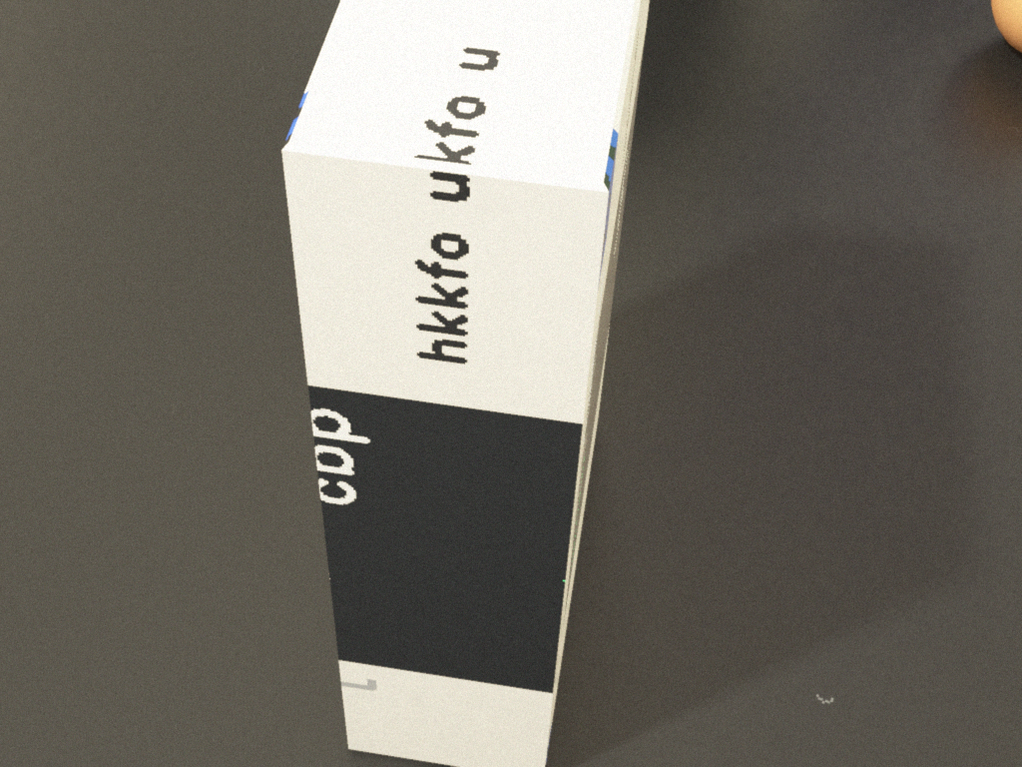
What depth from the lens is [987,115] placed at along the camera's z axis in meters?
0.442

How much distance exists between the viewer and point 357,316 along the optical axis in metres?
0.200

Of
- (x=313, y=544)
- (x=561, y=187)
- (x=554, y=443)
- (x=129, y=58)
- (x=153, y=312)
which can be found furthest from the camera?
(x=129, y=58)

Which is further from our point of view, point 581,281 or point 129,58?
point 129,58

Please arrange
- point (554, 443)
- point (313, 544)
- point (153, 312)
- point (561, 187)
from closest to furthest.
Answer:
1. point (561, 187)
2. point (554, 443)
3. point (313, 544)
4. point (153, 312)

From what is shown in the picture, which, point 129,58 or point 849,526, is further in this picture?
point 129,58

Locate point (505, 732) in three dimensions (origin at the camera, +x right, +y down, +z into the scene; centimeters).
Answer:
(-0.1, 6.8, 28.5)

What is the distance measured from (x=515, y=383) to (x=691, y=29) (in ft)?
0.946

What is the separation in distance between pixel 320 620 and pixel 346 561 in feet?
0.255

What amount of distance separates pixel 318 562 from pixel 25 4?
0.235 meters

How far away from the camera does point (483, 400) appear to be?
8.26 inches

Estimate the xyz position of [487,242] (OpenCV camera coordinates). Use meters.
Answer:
(-0.003, -0.018, 0.186)

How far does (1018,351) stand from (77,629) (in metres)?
0.242

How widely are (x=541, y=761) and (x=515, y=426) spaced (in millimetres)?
104

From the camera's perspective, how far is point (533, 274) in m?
0.189

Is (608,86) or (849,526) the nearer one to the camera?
(608,86)

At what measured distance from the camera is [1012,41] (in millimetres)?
451

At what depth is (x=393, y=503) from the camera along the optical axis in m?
0.233

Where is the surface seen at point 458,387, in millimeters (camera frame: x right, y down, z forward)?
(-7, 1, 209)

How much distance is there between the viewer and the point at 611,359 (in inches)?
14.70

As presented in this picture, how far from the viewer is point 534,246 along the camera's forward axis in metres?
0.185

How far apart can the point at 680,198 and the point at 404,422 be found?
0.215m

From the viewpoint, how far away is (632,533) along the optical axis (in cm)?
33.9
